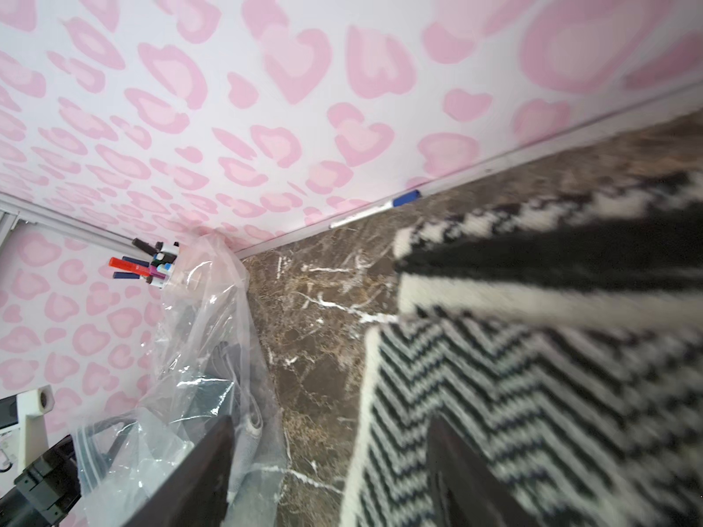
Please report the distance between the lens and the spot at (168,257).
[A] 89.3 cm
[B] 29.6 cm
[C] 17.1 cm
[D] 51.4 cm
D
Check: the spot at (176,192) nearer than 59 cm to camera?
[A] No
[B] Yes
B
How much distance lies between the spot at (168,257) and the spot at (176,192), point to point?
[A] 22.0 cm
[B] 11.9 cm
B
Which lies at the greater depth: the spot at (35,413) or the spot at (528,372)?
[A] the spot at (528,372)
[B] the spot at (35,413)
B
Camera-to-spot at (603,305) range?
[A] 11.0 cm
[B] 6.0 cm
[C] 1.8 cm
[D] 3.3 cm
A
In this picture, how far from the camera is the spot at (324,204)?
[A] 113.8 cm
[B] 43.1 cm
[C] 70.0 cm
B
